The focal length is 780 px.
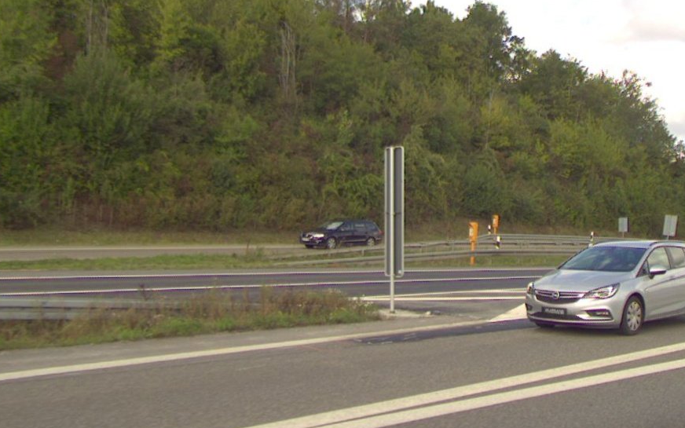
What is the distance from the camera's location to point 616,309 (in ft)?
38.6

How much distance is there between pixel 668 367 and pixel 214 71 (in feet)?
174

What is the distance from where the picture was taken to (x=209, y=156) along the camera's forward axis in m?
46.0

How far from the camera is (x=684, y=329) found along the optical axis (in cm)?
1238

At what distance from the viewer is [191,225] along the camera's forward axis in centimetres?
4176

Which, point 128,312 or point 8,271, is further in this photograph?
point 8,271

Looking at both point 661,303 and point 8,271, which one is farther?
point 8,271

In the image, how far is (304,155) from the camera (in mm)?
50999

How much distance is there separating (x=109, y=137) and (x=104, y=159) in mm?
1060

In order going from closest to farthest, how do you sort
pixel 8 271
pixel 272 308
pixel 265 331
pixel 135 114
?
pixel 265 331 → pixel 272 308 → pixel 8 271 → pixel 135 114

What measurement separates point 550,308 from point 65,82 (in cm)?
3470

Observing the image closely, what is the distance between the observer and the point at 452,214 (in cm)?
5841

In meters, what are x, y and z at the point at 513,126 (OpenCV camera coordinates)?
(15.45, -7.60, 69.62)

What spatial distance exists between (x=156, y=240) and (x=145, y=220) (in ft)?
5.18

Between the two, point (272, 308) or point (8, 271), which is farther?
point (8, 271)

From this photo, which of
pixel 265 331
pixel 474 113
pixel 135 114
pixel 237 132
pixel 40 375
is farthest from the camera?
pixel 474 113

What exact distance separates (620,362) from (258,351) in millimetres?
4519

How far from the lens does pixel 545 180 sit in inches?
2772

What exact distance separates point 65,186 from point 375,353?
32.2 metres

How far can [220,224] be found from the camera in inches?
1682

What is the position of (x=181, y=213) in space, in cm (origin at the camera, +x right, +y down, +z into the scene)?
(-831, -2, 4122)

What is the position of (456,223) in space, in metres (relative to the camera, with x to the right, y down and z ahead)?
(8.67, 0.71, 58.26)

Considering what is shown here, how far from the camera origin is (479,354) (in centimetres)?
972
